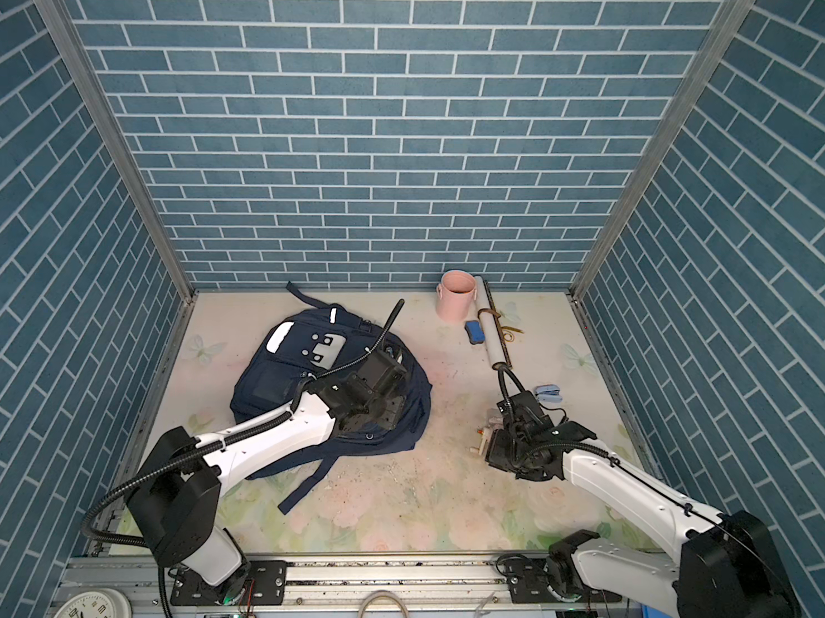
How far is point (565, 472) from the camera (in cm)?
59.9
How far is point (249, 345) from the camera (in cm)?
109.1
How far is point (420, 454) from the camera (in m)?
0.916
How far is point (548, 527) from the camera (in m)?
0.824
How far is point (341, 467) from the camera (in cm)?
89.4
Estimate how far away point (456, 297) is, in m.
1.101
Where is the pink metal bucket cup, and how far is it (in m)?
(456, 292), 1.091 m
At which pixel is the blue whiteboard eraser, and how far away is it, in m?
(476, 334), 1.122 m
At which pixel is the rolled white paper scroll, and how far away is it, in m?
(498, 359), 1.037 m
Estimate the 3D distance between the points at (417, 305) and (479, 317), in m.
0.178
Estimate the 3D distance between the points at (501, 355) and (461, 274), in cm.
25.3
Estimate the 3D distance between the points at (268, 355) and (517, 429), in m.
0.611
